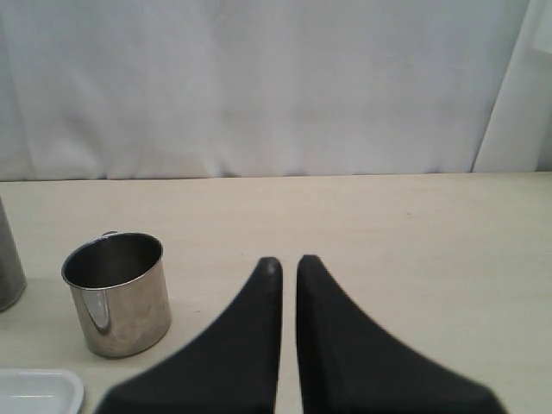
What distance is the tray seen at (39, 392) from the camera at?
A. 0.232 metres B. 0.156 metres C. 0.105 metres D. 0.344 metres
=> D
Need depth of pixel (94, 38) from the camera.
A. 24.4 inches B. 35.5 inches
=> A
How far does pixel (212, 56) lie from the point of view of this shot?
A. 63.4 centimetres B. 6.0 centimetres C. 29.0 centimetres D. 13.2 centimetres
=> A
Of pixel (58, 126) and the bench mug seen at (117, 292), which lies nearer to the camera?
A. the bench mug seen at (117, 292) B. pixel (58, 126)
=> A
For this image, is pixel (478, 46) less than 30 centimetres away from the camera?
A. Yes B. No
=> B
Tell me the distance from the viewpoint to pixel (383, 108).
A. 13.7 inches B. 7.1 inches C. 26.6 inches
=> C
